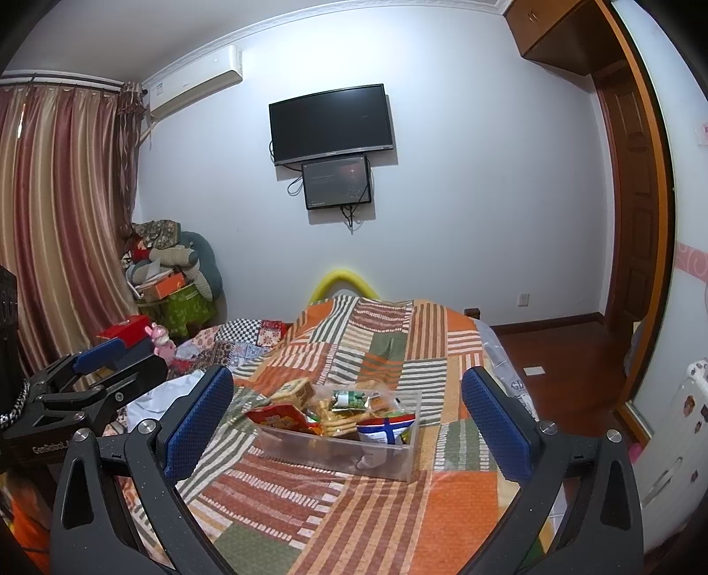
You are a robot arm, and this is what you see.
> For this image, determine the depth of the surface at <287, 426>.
38 cm or so.
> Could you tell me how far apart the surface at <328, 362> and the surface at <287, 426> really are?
They're about 34 cm apart.
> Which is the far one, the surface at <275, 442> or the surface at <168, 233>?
My answer is the surface at <168, 233>.
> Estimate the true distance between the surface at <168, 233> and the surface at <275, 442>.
193 cm
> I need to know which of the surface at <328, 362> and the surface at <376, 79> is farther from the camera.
That would be the surface at <376, 79>.
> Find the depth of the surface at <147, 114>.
Approximately 147 cm.
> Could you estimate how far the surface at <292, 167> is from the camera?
Roughly 157 cm.
